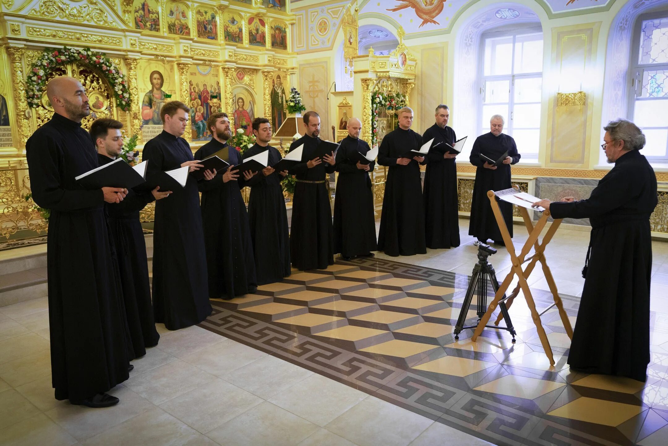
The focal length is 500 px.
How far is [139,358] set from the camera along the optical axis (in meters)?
4.27

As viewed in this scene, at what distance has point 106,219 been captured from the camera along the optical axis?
12.3ft

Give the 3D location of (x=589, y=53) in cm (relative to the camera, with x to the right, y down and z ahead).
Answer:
(464, -307, 913)

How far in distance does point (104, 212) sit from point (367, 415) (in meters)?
2.41

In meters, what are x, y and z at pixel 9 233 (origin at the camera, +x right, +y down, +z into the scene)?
(-4.42, 0.14, 6.85)

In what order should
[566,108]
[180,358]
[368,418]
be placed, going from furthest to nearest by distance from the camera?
1. [566,108]
2. [180,358]
3. [368,418]

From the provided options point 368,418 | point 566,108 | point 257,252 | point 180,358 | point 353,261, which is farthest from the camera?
point 566,108

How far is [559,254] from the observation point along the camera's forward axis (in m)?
7.59

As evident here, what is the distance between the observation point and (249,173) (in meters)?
5.60

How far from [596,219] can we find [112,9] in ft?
31.8

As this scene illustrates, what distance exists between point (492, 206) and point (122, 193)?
2.83 metres

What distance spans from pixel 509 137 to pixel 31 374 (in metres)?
7.18

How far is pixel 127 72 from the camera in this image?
10188 millimetres

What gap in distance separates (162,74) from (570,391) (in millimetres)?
10013

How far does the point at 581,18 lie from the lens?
9148mm

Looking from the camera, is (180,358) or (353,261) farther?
(353,261)

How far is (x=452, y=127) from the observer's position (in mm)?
11312

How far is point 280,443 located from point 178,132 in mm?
2960

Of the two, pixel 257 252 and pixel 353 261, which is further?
pixel 353 261

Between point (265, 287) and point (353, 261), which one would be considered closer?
point (265, 287)

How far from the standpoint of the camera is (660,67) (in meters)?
9.19

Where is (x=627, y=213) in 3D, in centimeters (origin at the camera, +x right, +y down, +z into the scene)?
(213, -7, 364)

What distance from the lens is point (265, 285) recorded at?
6.25 meters
